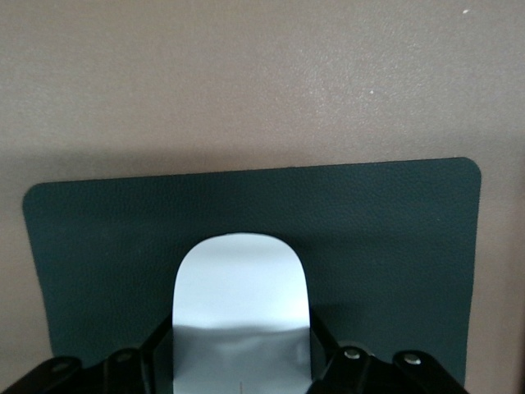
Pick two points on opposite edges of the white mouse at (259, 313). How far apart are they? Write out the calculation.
Physical size ≈ 5.9 cm
Edge pixels: (172, 313), (309, 313)
Size in pixels = 309 - 172 = 137 px
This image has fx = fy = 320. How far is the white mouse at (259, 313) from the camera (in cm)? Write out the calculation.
Depth = focal length · physical size / size in pixels = 320 · 5.9 / 137 = 13.8 cm
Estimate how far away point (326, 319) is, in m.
0.157
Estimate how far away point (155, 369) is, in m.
0.117
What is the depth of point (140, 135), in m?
0.134
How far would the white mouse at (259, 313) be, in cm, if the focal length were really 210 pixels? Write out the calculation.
Depth = focal length · physical size / size in pixels = 210 · 5.9 / 137 = 9.0 cm
